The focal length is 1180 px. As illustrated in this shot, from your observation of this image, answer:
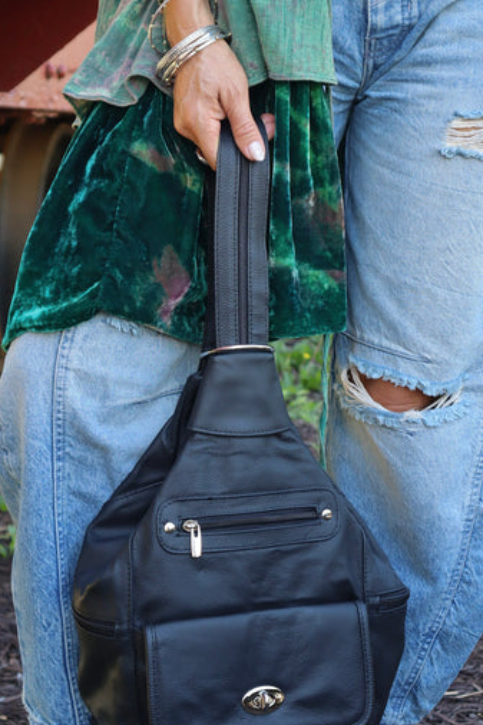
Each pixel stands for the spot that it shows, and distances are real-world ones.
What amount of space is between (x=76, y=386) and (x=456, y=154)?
529mm

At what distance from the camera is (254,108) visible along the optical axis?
55.1 inches

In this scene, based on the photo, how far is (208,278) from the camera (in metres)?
1.38

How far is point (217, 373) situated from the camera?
1.30 m

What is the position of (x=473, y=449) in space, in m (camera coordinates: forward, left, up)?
(1.50, -0.30, -0.11)

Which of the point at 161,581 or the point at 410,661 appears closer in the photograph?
the point at 161,581

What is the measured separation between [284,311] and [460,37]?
39 cm

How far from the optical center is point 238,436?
4.28 ft

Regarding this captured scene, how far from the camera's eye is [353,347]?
1504 mm

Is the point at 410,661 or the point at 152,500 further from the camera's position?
the point at 410,661

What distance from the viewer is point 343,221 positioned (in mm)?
1399

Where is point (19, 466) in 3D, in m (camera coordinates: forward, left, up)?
(1.45, 0.27, -0.13)

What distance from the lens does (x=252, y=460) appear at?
1.32m

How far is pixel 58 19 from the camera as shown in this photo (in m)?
3.42

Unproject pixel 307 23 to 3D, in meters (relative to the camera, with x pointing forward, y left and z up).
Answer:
(1.33, -0.07, 0.38)

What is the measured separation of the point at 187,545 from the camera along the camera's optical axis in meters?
1.28

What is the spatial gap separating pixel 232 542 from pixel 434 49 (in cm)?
63

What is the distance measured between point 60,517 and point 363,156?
58 cm

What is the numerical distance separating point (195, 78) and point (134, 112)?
98mm

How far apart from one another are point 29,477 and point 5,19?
2.38 m
